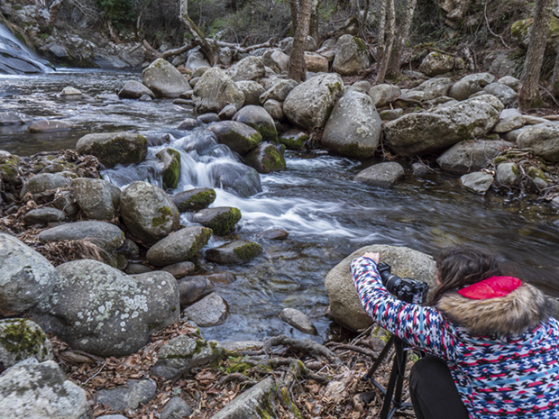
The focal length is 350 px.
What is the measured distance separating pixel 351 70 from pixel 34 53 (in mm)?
20894

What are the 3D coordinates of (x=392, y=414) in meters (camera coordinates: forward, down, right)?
(2.44, 1.41, 0.77)

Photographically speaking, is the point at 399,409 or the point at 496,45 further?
the point at 496,45

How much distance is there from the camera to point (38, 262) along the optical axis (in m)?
2.84

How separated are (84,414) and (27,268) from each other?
5.20 feet

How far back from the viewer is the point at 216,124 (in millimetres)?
9439

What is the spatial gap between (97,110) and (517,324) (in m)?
13.2

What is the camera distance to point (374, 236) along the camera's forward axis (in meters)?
6.54

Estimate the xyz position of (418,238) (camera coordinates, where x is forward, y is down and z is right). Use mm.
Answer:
(6520, 528, 2537)

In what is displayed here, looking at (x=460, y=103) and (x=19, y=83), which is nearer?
(x=460, y=103)

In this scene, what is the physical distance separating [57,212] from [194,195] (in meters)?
2.31

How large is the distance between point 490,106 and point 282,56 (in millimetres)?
11466

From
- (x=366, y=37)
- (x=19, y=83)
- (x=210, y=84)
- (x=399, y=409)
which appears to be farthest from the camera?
(x=366, y=37)

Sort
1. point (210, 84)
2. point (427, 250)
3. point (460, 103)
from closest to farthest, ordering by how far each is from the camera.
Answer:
point (427, 250)
point (460, 103)
point (210, 84)

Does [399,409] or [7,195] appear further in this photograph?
[7,195]

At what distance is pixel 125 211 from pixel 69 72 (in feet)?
71.5

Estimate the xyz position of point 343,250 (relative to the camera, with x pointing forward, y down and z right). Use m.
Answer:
(5.96, 0.70, 1.06)

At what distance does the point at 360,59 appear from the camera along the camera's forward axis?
56.9 feet

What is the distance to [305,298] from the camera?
4649mm

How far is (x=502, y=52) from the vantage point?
15.0m

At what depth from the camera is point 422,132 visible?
962 cm

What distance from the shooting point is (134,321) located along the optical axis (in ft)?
10.4

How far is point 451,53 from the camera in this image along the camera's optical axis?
16.5 metres
